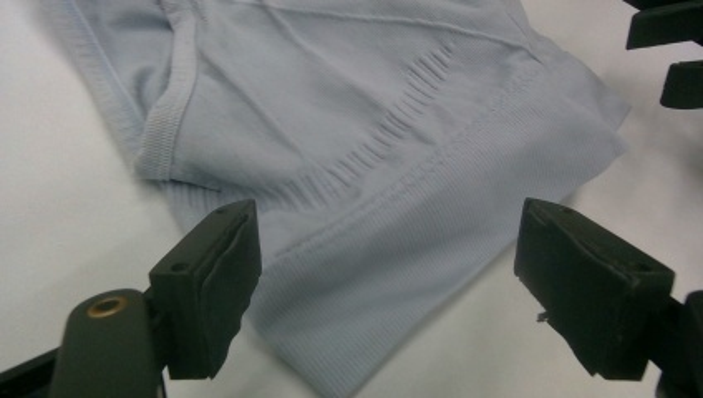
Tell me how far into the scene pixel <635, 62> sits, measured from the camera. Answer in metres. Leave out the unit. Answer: 0.315
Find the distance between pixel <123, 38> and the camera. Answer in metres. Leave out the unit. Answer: 0.184
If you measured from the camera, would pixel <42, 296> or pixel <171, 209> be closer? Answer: pixel <42, 296>
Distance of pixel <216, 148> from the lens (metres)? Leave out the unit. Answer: 0.146
